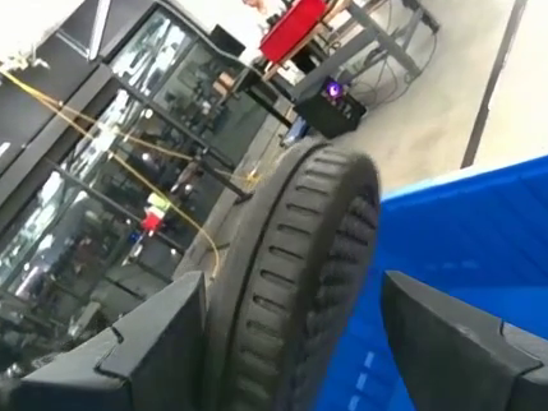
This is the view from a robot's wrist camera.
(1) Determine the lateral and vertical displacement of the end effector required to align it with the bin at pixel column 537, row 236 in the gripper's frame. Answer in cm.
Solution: right by 27.6 cm / down by 11.5 cm
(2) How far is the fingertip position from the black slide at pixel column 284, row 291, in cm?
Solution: 2.6 cm
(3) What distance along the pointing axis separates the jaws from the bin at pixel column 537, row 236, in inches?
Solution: 11.9 in
